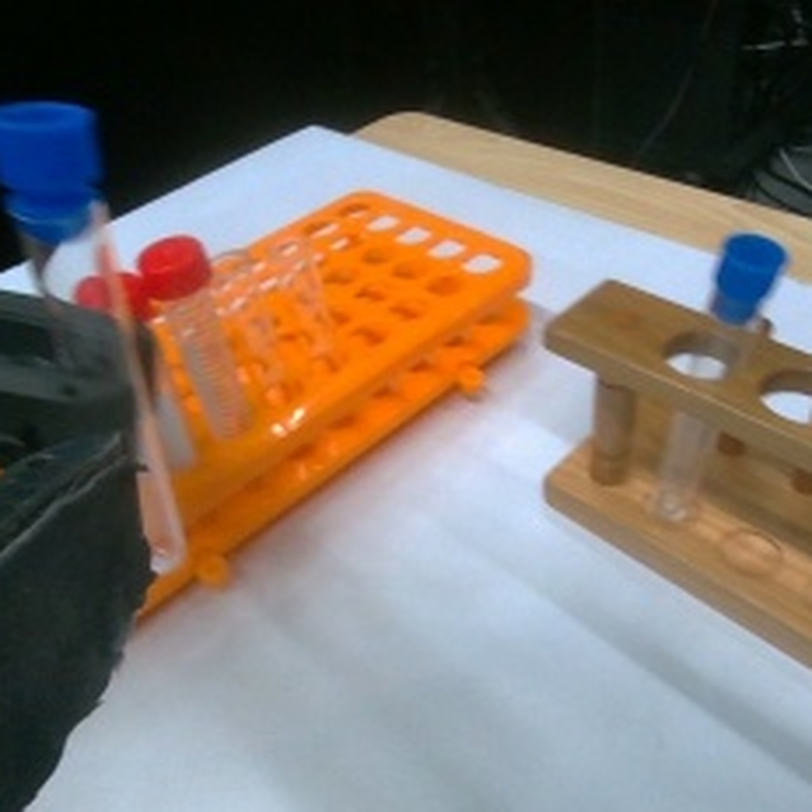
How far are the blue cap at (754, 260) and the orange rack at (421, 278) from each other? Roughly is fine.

17 cm

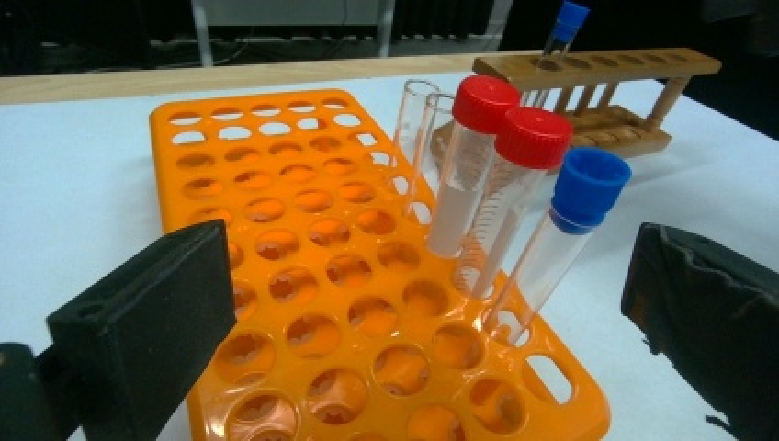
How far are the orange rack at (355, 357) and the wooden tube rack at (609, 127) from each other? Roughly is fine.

35 cm

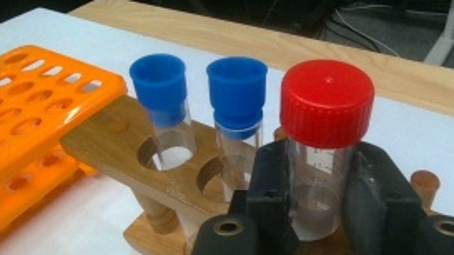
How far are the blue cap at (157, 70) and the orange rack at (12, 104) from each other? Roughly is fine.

18 cm

